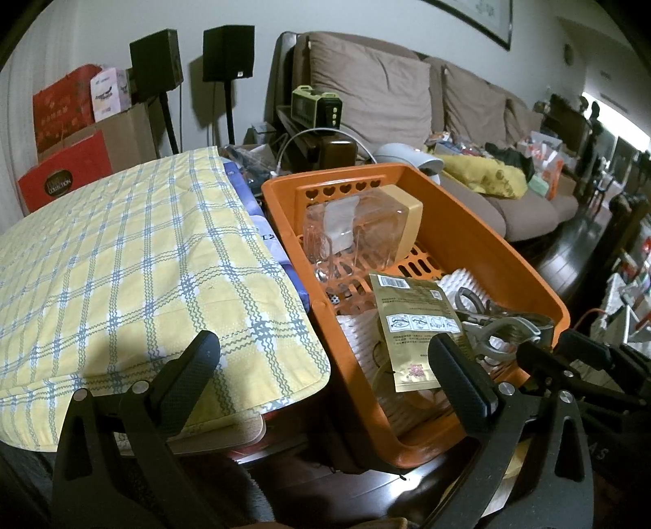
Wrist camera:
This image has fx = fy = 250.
From the camera's viewpoint, the farther of the orange basket @ column 480, row 241 and the yellow plaid cloth @ column 122, row 261 is the orange basket.
From the lens, the surface at column 251, row 370 is about 10.4cm away.
The gold lid @ column 411, row 220 is at a depth of 26.4cm.
In the real scene, the surface at column 398, row 76 and the surface at column 251, row 370 are separated by 106.6cm, point to point.
The estimated depth of the metal clamp @ column 500, row 326 from the camera is 16.9cm.
The gold foil packet @ column 415, row 320 has a depth from the camera of 19.6cm.
